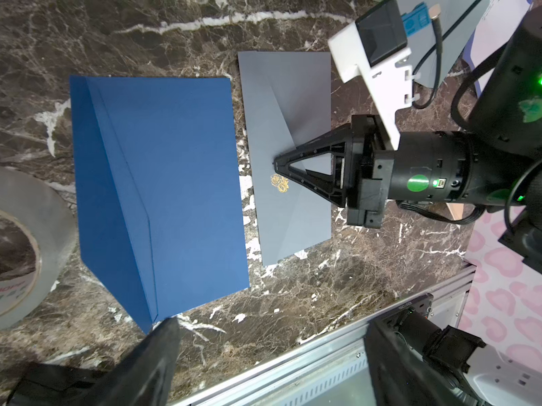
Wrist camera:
What distance along the pointing axis separates the jaws from the grey envelope near (285, 79) (centimeters)? 20.2
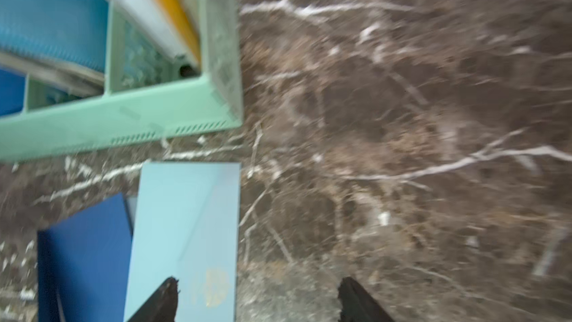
What distance along the pointing axis separates the jaws from the green rack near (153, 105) (centimeters)? 12.1
